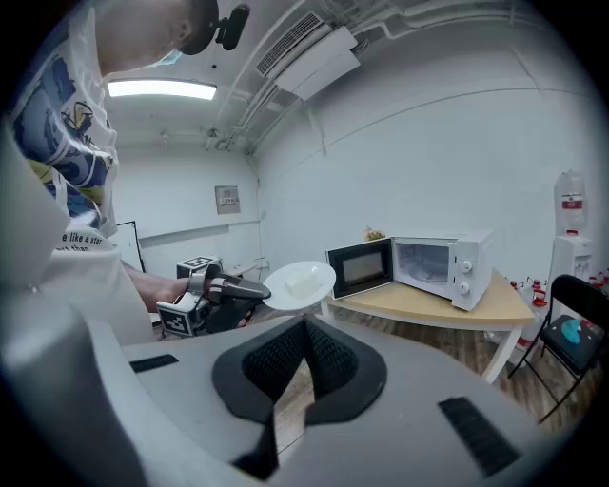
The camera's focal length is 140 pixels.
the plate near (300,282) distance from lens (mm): 261
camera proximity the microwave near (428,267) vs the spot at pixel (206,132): microwave near (428,267)
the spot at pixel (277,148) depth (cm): 222.6
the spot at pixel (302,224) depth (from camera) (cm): 204.9
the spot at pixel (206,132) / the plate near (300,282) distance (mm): 2974
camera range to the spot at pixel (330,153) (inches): 62.0
